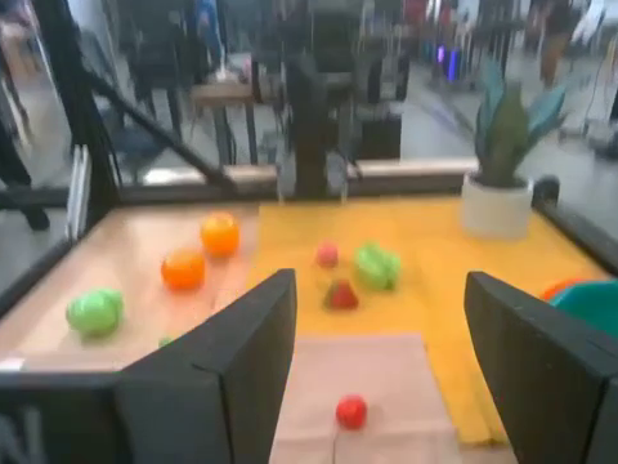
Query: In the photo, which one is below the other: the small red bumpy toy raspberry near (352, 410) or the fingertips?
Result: The small red bumpy toy raspberry near (352, 410)
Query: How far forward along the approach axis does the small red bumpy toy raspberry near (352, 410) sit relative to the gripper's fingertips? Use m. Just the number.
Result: 0.161
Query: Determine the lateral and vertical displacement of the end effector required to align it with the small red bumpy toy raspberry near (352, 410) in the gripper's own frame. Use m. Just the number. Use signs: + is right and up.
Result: [0.002, -0.190]
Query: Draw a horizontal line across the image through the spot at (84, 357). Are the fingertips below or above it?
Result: Above
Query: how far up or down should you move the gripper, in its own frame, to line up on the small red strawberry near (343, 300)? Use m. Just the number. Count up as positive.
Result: -0.175
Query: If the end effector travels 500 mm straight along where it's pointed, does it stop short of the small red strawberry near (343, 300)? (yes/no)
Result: No
